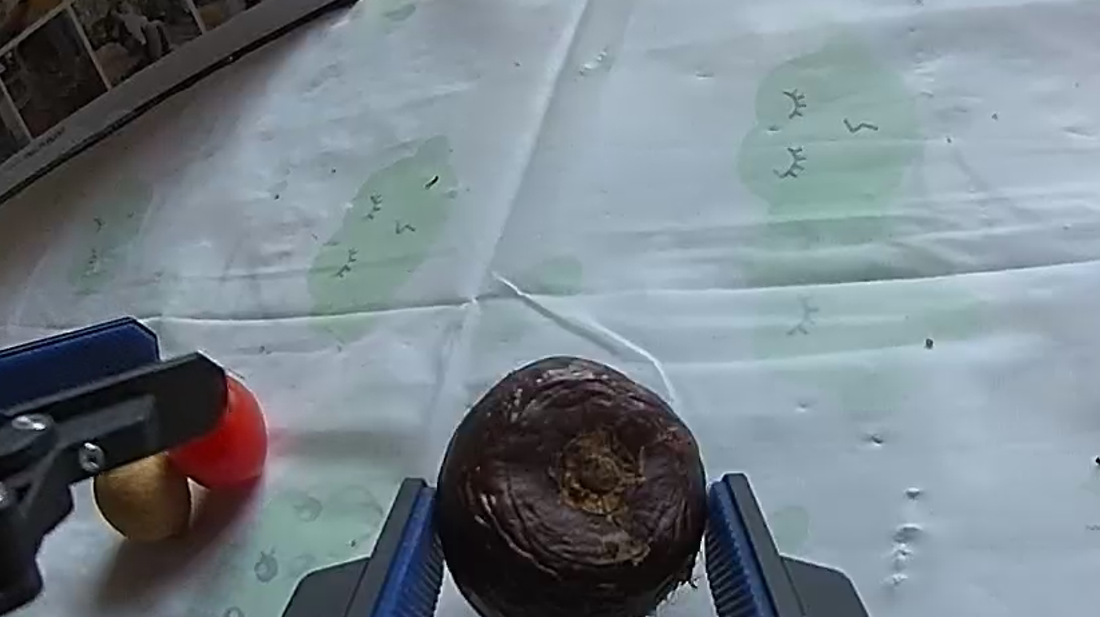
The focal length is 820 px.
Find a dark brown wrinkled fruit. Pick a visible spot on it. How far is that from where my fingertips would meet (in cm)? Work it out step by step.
Where the fingertips would meet: pixel (581, 512), depth ≈ 12.9 cm
Dark brown wrinkled fruit: pixel (570, 508), depth ≈ 11.0 cm
Ahead = object depth - fingertip depth = 11.0 - 12.9 = -1.9 cm
Right of the fingertips ≈ -0.2 cm
Down from the fingertips ≈ -0.6 cm
Total distance = √(ahead² + right² + down²) = √((-1.9)² + (-0.2)² + (-0.6)²) = 2.0 cm
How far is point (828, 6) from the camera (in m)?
0.221
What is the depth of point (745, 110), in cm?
20.4
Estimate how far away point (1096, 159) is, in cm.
15.4
